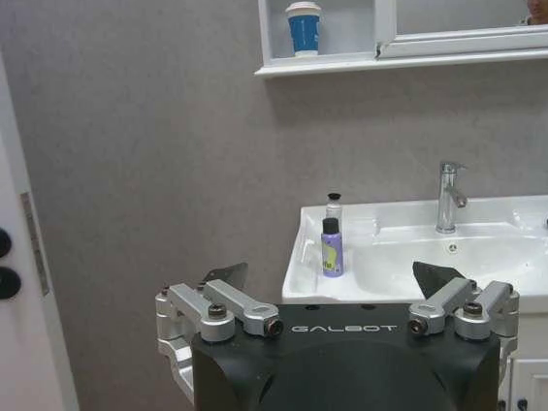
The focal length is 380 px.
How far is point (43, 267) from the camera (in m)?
0.607
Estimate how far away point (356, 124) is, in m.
1.058
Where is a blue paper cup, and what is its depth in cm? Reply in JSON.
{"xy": [303, 14], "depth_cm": 92.1}
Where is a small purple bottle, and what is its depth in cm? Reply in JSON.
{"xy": [331, 237], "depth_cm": 79.2}
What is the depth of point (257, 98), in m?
1.056
